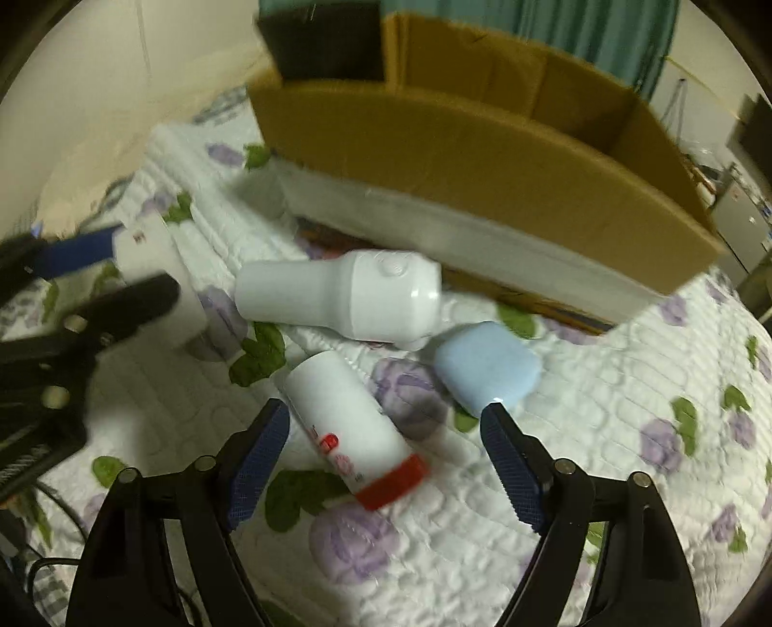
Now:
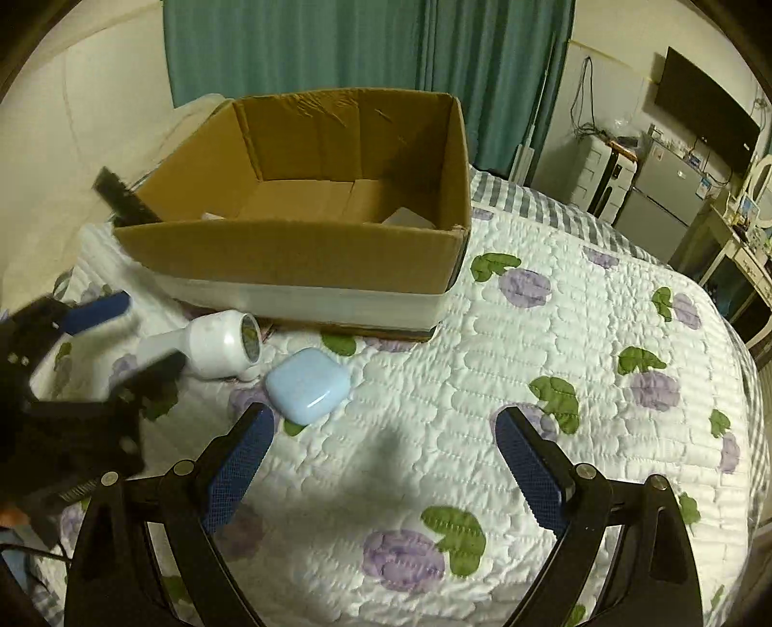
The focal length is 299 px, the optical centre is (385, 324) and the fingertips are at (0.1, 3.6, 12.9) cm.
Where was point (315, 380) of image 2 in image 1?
[508, 362]
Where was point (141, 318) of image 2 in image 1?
[234, 239]
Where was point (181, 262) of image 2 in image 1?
[361, 160]
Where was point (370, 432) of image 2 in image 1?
[548, 432]
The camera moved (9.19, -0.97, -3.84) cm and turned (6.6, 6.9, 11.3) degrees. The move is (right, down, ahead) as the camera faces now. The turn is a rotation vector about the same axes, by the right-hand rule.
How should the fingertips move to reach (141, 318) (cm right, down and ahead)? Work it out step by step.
Same point in image 1: (234, 239)
Lens distortion: too large to triangulate
Depth by eye ≈ 19.7 cm
Right of the camera ≈ -21.6 cm
Down from the camera ≈ -0.5 cm
Offset = (right, down, depth) − fingertips = (-21.6, -0.5, 19.7) − (0.1, 3.6, 12.9) = (-21.7, -4.1, 6.8) cm
Between the fingers? no
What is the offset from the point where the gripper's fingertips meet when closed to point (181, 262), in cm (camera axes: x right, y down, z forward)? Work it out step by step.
Same point in image 1: (361, 160)
Lens distortion: too large to triangulate
Depth by eye ≈ 14.3 cm
Right of the camera ≈ -12.1 cm
Down from the camera ≈ -3.6 cm
Offset = (right, down, depth) − fingertips = (-12.1, -3.6, 14.3) − (0.1, 3.6, 12.9) = (-12.2, -7.2, 1.4) cm
Between the fingers? no
